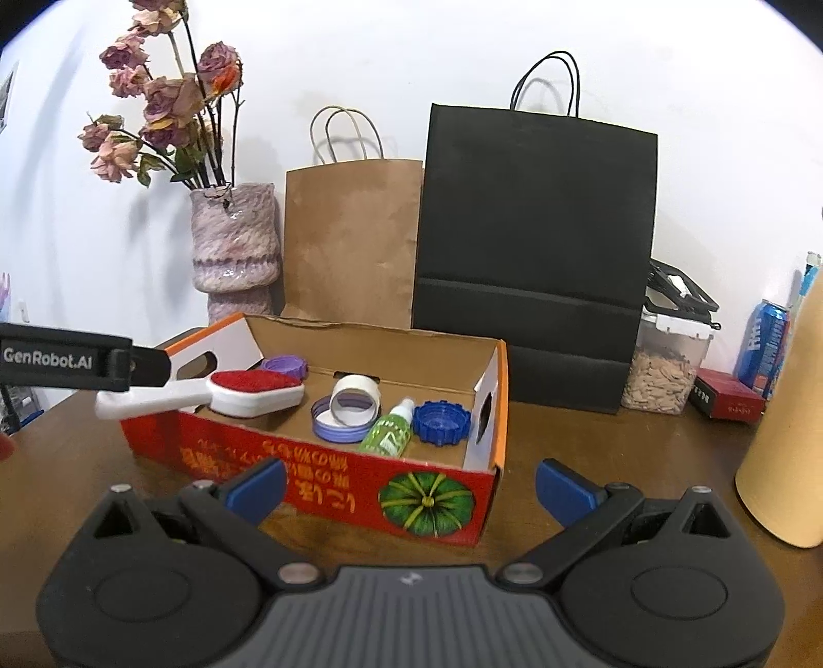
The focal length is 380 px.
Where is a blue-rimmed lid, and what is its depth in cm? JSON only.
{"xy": [441, 423], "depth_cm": 33.8}
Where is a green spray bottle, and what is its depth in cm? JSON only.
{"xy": [390, 434], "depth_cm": 29.9}
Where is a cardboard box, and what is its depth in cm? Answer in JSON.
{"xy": [333, 481], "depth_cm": 22.8}
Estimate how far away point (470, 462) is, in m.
0.29
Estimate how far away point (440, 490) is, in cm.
21.2
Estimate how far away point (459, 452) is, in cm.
32.7
